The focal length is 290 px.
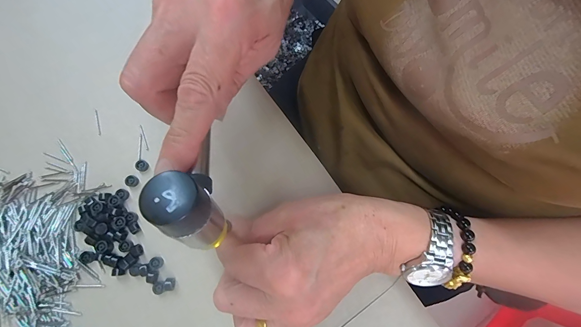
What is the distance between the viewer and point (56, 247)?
0.726 ft

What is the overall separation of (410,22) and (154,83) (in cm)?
15.1

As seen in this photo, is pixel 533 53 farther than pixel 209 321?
No

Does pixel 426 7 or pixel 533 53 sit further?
pixel 426 7

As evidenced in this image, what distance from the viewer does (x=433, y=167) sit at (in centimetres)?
23.4

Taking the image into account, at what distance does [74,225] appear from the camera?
0.742ft

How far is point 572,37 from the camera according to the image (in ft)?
0.437

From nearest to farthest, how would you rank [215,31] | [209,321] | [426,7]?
[215,31], [426,7], [209,321]

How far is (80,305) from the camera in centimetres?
21.4

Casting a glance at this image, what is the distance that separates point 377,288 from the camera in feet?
0.740

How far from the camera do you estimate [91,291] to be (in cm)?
21.6

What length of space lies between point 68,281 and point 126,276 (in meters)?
0.042

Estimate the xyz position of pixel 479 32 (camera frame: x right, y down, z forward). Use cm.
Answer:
(9.7, -6.8, 14.4)

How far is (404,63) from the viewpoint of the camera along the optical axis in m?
0.178

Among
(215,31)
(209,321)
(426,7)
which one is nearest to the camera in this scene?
(215,31)

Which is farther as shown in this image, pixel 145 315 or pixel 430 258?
pixel 145 315

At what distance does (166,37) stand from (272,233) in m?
0.131

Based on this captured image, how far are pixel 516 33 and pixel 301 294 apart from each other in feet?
0.586

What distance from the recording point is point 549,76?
0.447ft

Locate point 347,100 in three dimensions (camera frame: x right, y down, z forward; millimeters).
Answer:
(55, -60, 268)

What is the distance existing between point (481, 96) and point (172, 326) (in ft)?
0.815

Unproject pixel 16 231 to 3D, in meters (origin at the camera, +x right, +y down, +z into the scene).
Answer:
(-0.208, 0.051, 0.223)

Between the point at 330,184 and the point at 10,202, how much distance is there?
25.5cm
